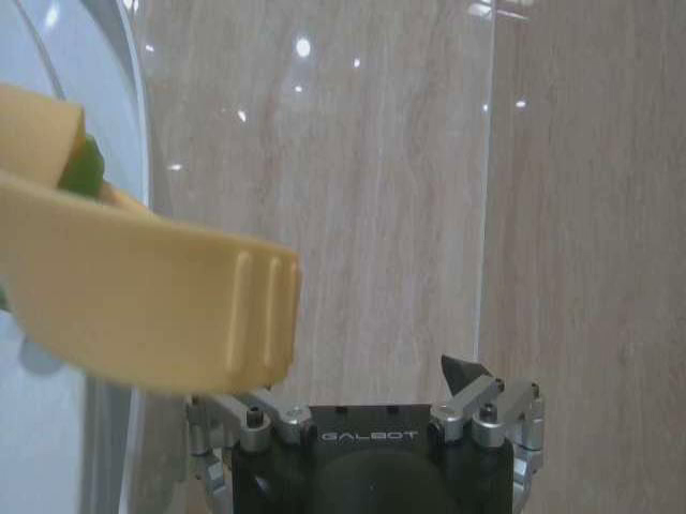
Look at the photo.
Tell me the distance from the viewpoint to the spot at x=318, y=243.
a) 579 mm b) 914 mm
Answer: a
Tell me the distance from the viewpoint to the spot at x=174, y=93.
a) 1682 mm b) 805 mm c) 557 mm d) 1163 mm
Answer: c
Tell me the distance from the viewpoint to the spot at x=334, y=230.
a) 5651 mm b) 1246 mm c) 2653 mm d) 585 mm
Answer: d
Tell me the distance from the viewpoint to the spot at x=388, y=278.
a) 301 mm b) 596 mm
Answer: b
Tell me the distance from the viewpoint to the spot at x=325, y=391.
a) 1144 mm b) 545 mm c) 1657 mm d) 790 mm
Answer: b
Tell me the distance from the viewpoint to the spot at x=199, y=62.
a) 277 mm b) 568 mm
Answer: b
